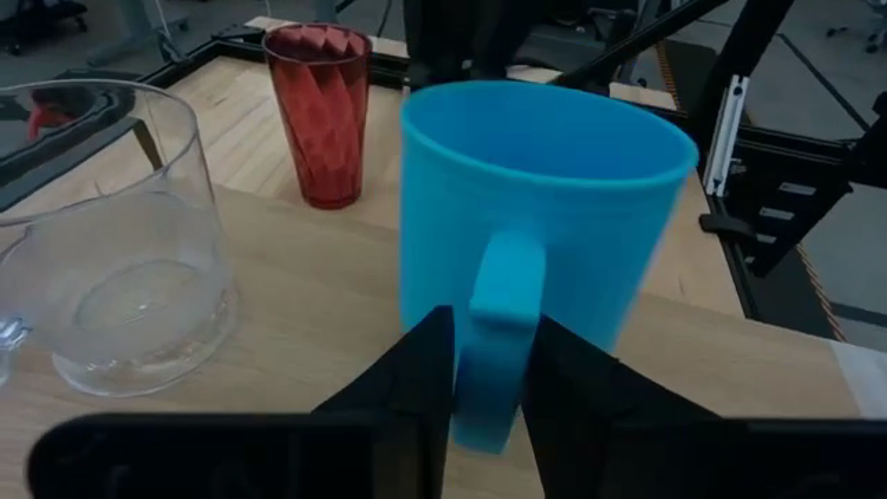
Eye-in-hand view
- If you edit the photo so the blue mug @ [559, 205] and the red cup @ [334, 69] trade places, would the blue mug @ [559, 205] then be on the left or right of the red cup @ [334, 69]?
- left
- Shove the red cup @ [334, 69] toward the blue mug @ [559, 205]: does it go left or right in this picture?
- right
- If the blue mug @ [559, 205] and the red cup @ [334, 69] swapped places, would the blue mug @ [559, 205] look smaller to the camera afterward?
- yes
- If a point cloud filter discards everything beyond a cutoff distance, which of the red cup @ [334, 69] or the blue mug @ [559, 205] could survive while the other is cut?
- the blue mug
